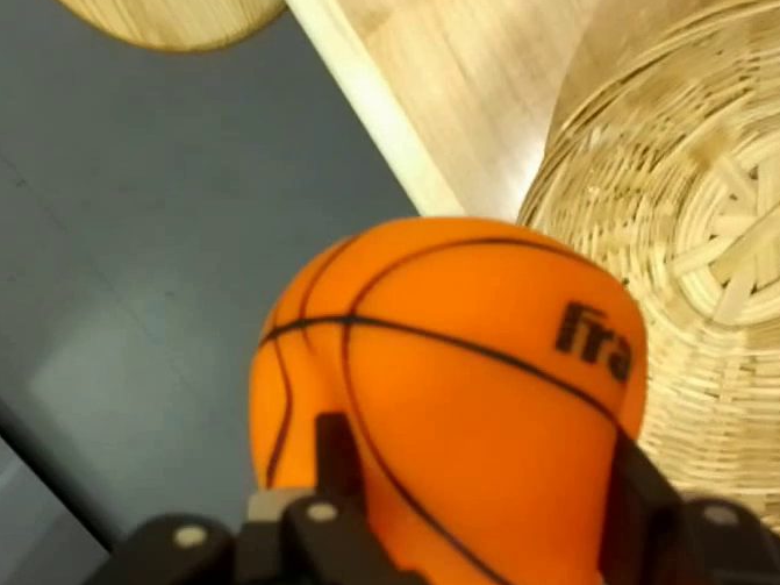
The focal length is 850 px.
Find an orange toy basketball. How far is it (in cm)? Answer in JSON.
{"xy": [450, 332], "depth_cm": 15.4}
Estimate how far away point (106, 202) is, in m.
1.81
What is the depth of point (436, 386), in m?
0.15
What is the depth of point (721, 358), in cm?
35.6
